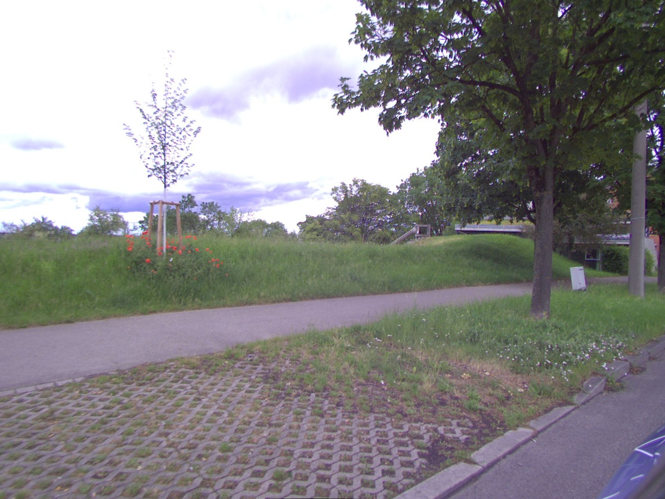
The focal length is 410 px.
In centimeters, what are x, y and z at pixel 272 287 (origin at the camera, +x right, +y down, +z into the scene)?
(-141, 87, 969)

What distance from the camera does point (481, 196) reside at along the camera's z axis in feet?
57.8

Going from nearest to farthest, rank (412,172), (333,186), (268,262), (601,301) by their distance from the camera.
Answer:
(601,301)
(268,262)
(333,186)
(412,172)

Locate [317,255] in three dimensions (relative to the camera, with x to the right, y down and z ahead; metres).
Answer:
(-0.51, 0.19, 13.70)

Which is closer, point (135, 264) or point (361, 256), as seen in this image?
point (135, 264)

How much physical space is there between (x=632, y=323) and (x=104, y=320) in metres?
8.93

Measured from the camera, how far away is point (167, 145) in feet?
30.4

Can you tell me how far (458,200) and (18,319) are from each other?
16.5 metres

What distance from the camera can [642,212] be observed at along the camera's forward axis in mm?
12365

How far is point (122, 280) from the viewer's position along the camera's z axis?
8.33 meters

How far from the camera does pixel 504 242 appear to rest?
25.6 metres

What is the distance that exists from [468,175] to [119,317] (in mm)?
14662

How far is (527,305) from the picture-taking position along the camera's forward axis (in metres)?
8.70

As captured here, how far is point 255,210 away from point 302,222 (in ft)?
52.3

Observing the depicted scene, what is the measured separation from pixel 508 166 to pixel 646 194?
7.12 meters

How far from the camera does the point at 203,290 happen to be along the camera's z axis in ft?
28.4

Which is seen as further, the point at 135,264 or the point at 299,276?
the point at 299,276

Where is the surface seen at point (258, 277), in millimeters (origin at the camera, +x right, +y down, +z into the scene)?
(-1820, 655, 10099)

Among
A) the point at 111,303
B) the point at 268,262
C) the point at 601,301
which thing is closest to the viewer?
the point at 111,303

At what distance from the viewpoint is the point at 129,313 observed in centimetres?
717

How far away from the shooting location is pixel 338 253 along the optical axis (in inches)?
550

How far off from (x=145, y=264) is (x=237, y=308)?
2.33m

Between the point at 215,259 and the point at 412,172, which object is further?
the point at 412,172
